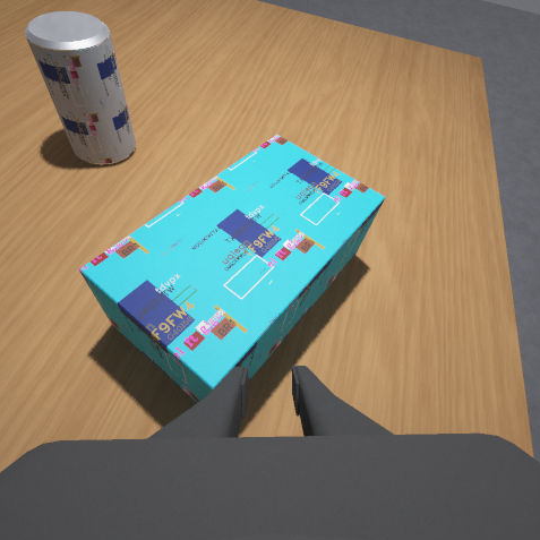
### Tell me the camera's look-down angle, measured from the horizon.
55°

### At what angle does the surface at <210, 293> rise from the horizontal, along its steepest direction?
0°

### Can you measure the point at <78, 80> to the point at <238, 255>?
222 millimeters

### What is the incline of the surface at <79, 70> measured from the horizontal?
90°

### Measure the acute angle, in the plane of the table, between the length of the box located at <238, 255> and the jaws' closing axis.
51°

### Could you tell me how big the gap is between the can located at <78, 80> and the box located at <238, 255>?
148 millimeters

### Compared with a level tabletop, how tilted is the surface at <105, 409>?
0°

